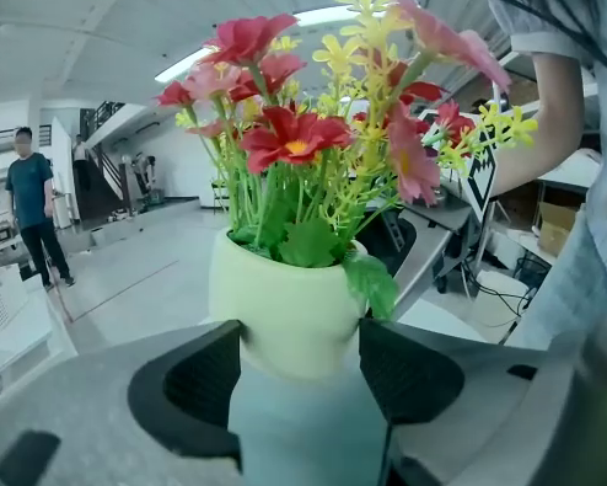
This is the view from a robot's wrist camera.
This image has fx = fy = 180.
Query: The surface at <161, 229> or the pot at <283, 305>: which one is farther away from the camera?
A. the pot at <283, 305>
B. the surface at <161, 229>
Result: B
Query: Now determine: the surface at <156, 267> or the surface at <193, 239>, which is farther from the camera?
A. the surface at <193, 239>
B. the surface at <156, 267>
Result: A
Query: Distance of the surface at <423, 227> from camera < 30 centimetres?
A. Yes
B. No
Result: A
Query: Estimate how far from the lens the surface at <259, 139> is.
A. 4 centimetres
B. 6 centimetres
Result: B
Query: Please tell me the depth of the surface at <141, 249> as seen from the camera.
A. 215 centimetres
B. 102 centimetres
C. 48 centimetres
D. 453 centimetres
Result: A
